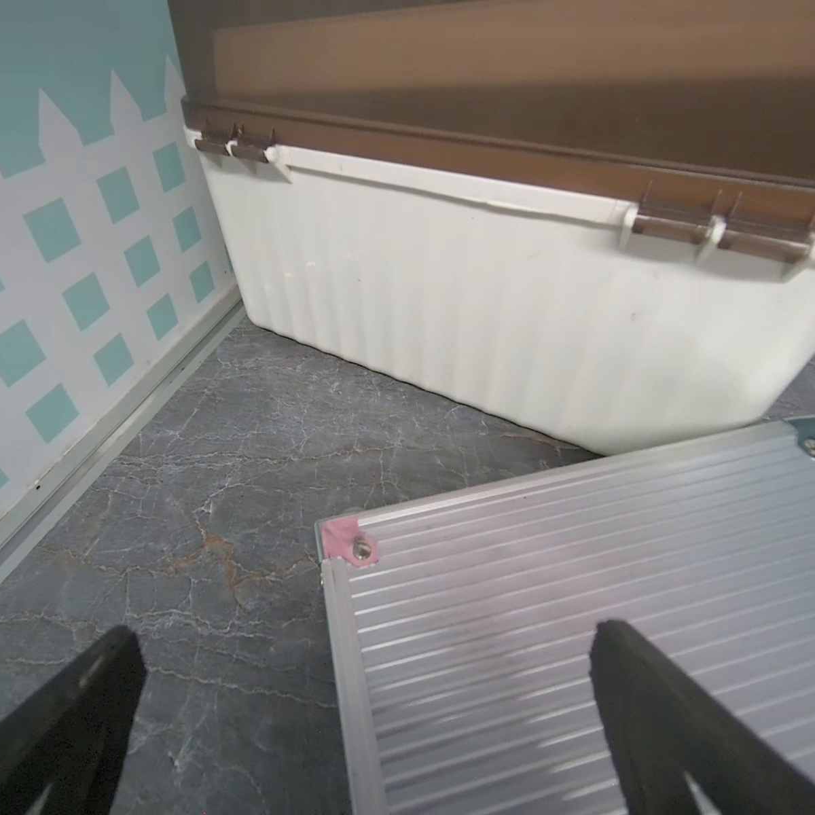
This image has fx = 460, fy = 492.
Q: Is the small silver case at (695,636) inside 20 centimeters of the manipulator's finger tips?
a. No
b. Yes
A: b.
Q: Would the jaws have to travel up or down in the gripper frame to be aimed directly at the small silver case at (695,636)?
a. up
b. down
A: b.
